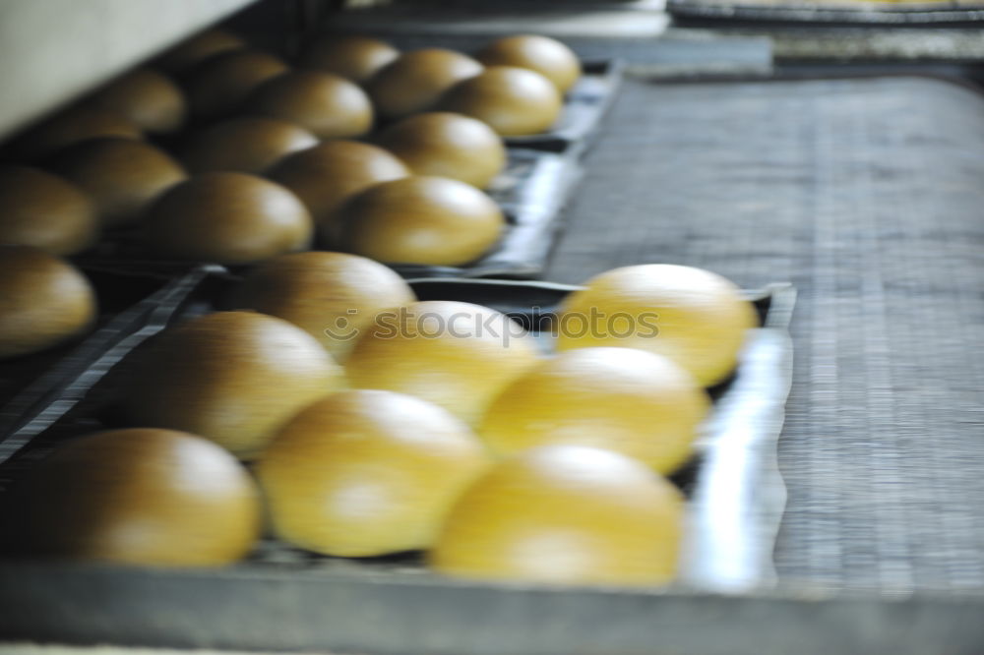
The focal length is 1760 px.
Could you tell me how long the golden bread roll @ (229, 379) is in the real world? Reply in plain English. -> About 10.7cm.
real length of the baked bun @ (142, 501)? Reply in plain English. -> That's around 9.9cm.
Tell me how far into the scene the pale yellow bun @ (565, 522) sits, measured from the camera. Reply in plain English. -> I'd estimate 72.2cm.
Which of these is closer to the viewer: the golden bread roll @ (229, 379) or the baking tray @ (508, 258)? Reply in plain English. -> It looks like the golden bread roll is nearer.
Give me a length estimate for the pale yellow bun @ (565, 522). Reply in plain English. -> It's 10.0cm long.
